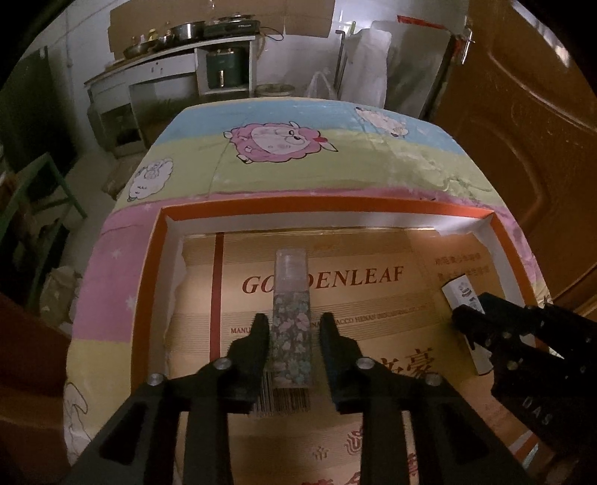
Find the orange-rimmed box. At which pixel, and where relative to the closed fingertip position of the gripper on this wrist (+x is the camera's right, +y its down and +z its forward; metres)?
[335, 203], offset (0.028, -0.074, 0.022)

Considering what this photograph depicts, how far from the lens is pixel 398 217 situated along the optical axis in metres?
0.168

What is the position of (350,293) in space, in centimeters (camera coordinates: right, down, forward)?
(3.6, 2.1, 14.5)

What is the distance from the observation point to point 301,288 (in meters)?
0.123

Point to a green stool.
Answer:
[62,180]

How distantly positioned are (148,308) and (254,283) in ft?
0.224

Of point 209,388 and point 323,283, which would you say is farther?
point 323,283

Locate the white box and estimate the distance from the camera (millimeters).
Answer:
[462, 294], 133 millimeters

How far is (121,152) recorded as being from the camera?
127.7 centimetres

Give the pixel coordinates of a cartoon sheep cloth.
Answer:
(283, 145)

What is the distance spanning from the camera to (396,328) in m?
0.133

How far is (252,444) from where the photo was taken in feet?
0.304

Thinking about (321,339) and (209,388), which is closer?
(209,388)

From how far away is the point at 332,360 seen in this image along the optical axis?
8.2cm

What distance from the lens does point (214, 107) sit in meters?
0.312

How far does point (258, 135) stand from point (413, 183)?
0.634ft

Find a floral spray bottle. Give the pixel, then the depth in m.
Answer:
(290, 328), 0.110 m

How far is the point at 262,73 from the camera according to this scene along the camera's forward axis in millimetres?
1293

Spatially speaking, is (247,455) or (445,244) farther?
(445,244)

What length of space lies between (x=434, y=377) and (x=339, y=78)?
1859 millimetres

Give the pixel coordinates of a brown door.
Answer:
[530,130]

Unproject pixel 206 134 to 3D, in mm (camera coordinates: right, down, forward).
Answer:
(-119, -168, 255)

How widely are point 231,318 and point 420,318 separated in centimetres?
12.4
